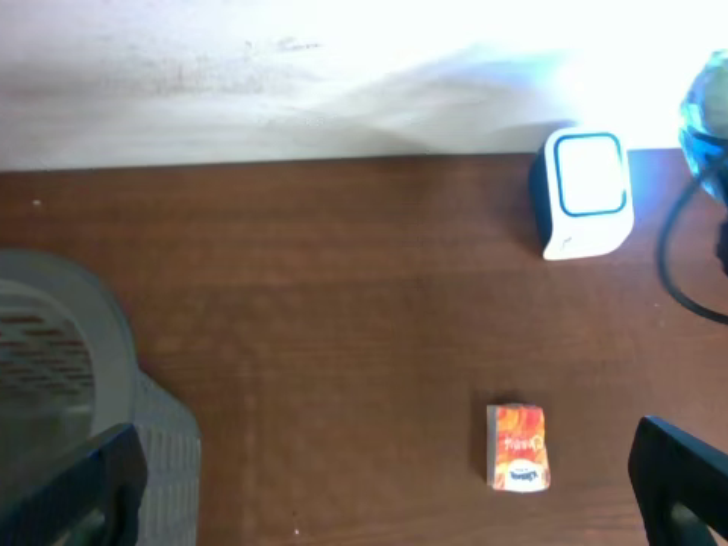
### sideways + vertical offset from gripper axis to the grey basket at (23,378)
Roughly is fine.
30 centimeters left, 18 centimeters down

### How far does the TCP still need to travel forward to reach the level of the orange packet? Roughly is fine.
around 26 centimeters

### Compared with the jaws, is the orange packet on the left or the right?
right

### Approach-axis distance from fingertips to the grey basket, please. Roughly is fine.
around 25 centimeters

